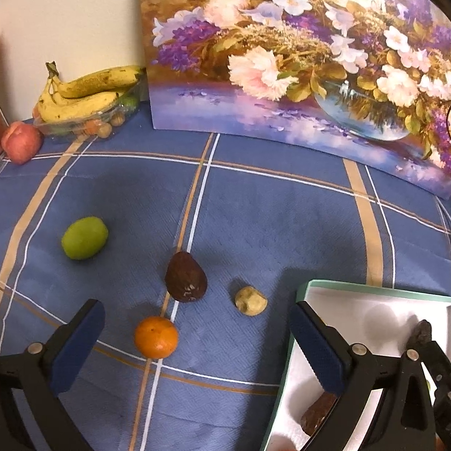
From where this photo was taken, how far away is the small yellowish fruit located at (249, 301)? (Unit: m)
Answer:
0.17
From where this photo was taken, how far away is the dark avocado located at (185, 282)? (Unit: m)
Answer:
0.17
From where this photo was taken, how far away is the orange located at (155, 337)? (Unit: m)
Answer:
0.15
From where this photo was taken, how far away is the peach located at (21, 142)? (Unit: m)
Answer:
0.28
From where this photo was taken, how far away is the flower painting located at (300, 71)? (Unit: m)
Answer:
0.19
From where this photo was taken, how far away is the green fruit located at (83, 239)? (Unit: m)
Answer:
0.19
